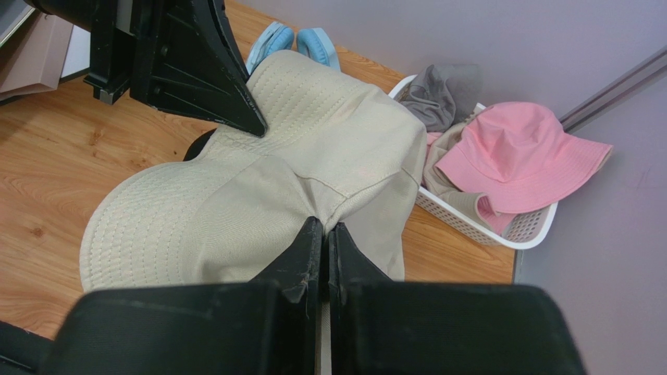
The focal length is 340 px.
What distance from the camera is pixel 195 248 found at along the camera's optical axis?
16.6 cm

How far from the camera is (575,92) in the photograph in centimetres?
65.5

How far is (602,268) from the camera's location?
50.3cm

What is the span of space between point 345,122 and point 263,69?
0.215 ft

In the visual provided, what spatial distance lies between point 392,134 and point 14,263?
0.580 metres

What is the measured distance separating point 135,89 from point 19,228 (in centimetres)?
46.7

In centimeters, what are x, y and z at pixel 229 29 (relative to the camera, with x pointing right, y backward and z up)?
(-6.2, -20.8, 9.7)

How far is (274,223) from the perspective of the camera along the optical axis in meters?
0.157

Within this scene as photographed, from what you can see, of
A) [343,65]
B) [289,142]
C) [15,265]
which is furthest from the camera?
[343,65]

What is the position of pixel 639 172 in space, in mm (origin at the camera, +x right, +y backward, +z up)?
(483, -518, 22)

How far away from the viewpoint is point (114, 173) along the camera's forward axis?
1.807 ft

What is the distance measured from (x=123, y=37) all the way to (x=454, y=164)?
0.534 metres

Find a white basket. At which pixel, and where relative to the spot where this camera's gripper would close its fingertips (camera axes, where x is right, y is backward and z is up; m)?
(490, 228), offset (0.262, -0.395, -0.051)

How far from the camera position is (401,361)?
1.16 inches

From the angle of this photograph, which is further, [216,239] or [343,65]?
[343,65]

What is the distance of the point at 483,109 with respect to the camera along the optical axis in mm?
651

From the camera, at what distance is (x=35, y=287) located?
1.540 feet

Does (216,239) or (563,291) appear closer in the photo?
(216,239)

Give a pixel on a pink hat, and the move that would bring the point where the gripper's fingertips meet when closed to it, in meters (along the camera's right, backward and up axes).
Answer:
(524,152), offset (0.349, -0.447, 0.078)
